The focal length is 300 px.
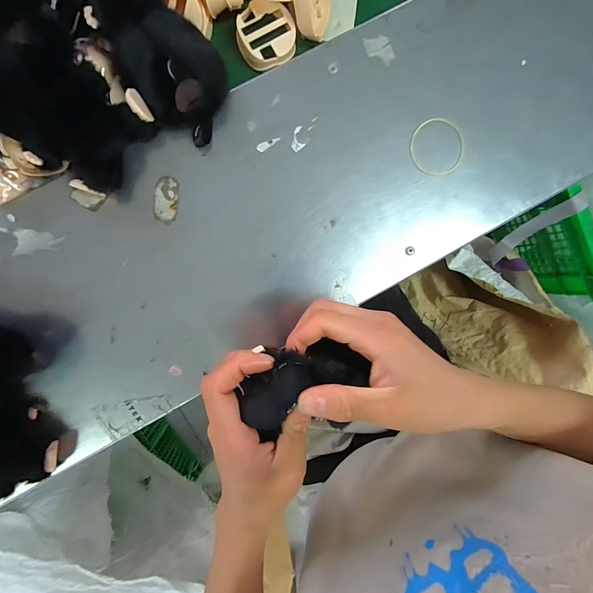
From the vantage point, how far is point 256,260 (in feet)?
0.951

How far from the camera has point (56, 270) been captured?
27.8 cm

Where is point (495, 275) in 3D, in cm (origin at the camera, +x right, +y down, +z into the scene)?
(41.4, -4.4, 61.5)

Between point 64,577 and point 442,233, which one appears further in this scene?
point 64,577

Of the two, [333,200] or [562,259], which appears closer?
[333,200]

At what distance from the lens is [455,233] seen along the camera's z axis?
1.015ft

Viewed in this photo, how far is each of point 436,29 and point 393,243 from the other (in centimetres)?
21.1

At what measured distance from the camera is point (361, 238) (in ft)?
0.989

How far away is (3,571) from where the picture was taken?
39.5cm

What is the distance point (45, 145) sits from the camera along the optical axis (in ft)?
0.810

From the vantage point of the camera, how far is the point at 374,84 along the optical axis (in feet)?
0.949

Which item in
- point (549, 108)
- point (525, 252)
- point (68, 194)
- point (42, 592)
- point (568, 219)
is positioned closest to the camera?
point (68, 194)

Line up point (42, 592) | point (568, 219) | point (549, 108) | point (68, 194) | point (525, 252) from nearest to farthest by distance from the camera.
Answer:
point (68, 194)
point (549, 108)
point (42, 592)
point (568, 219)
point (525, 252)

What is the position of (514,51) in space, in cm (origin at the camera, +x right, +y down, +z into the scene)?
(21.9, -24.6, 29.7)

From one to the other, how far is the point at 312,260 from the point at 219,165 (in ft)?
0.413

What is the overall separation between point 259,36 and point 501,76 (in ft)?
0.804

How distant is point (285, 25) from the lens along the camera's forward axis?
0.288 m

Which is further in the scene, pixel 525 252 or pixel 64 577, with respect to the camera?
pixel 525 252

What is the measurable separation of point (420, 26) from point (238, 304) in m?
0.323

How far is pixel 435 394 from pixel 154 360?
0.250m

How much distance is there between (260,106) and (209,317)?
207mm

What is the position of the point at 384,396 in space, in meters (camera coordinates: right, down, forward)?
(0.057, 0.064, 0.189)

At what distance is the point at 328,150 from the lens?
0.952 ft
